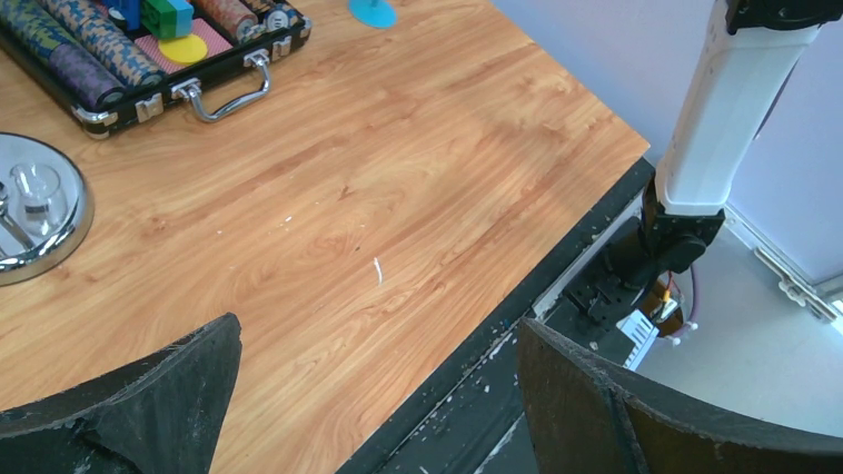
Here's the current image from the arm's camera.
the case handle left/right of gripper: left
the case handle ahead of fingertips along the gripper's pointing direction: 369 mm
